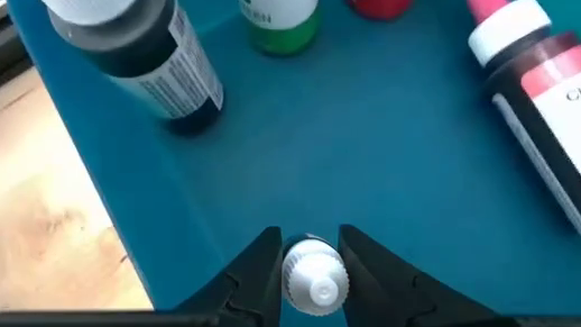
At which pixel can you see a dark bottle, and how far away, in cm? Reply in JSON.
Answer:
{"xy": [138, 43], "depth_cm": 10.1}

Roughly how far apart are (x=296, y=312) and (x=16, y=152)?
0.512ft

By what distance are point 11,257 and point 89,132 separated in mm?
99

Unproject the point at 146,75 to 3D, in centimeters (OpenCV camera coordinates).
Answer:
(-4.6, -2.8, 11.5)

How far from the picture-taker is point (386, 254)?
3.29 inches

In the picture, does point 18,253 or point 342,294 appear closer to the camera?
point 342,294

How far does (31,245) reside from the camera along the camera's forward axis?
16.4 centimetres

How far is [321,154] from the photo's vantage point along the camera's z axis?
0.169m

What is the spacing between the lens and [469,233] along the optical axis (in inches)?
6.21

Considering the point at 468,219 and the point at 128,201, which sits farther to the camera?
the point at 468,219

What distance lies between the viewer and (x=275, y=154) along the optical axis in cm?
16.9

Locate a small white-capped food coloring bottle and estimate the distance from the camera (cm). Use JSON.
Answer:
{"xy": [314, 281], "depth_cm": 8.5}

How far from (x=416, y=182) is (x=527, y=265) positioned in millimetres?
57

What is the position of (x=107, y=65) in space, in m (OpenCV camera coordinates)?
(-0.054, -0.028, 0.106)

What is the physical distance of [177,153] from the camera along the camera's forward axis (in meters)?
0.169

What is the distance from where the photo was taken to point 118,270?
0.160 metres

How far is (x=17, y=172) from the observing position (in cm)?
17.2

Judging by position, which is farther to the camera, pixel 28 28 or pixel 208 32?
pixel 208 32

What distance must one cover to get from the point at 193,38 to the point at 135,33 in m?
0.030
